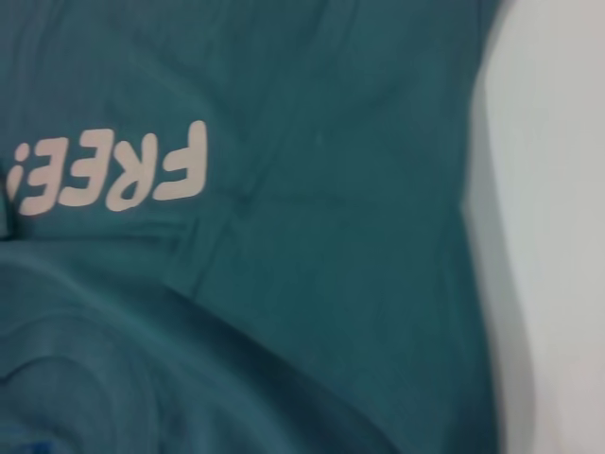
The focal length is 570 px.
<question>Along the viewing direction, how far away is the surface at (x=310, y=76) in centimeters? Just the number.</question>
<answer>30.7</answer>
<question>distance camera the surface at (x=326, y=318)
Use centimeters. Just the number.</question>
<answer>26.2</answer>
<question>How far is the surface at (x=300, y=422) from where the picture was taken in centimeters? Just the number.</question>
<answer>24.7</answer>
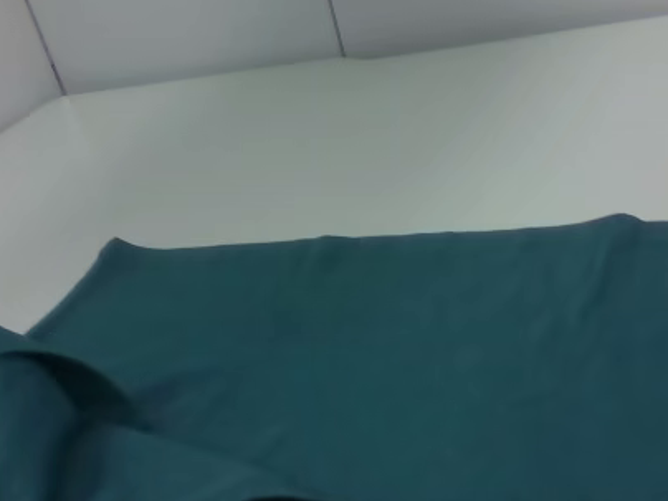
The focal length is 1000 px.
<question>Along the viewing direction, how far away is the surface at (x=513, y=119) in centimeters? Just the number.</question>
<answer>77.2</answer>
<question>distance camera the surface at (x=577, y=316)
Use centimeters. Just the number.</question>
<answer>51.4</answer>
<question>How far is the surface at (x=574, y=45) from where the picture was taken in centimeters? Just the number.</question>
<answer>88.0</answer>
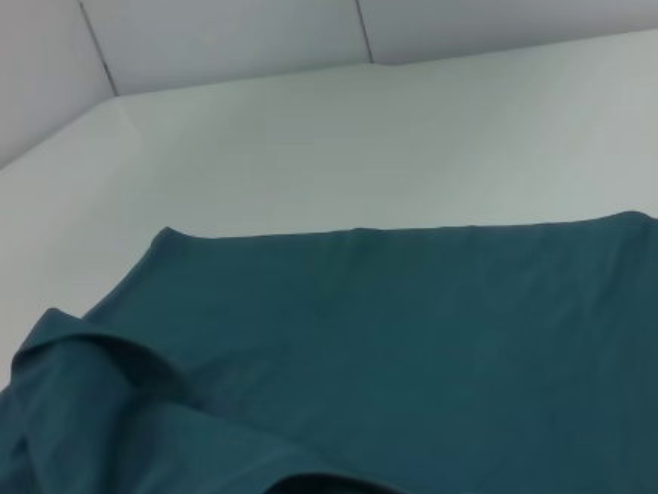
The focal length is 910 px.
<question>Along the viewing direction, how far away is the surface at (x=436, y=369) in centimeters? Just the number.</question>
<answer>49.9</answer>
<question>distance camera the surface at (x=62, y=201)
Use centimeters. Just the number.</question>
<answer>92.3</answer>
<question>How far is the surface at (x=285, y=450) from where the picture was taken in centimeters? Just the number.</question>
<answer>47.6</answer>
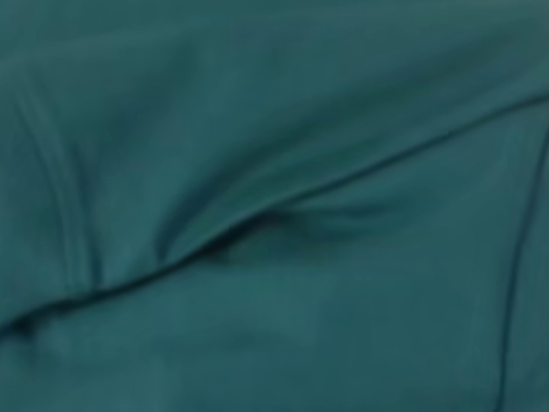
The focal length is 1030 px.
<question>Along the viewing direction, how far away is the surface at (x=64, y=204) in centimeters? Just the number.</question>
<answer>27.1</answer>
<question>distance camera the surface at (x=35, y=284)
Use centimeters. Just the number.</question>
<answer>27.2</answer>
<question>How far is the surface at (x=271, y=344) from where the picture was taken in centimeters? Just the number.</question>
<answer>26.0</answer>
